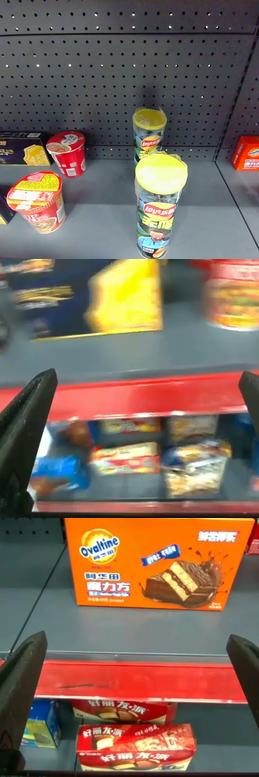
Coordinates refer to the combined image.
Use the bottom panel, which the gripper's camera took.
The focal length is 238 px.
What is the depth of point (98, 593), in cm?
28.3
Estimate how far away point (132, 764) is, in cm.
49.7
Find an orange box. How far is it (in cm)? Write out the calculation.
Pixel: (155, 561)
Edges: (72, 564), (239, 564)
Apparent span = 239 - 72 = 167 px
Physical span ~ 17.6 cm
Distance from the camera = focal length * physical span / apparent span = 238 * 17.6 / 167 = 25.1 cm
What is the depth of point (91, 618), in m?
0.277
